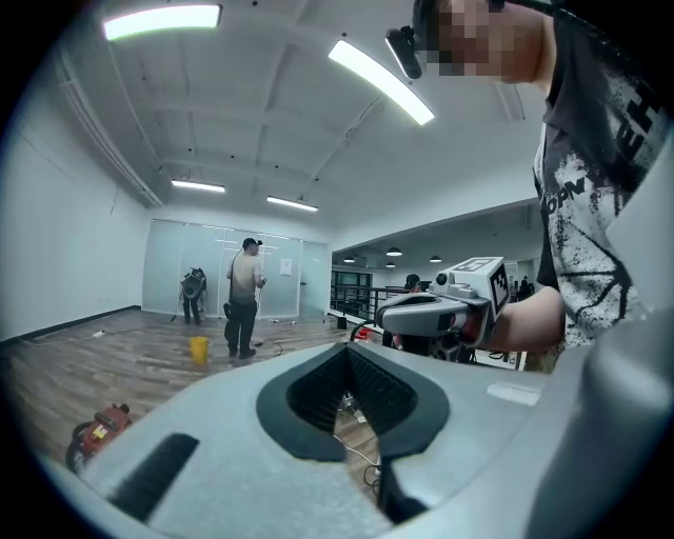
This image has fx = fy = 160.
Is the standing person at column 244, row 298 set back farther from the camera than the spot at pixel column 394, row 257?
No
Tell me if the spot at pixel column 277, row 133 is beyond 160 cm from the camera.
Yes
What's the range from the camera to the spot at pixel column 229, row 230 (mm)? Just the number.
3941
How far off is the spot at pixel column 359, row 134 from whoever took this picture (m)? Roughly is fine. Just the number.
2.54
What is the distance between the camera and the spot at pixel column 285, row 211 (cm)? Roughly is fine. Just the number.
486
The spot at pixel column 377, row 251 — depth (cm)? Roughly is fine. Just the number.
549
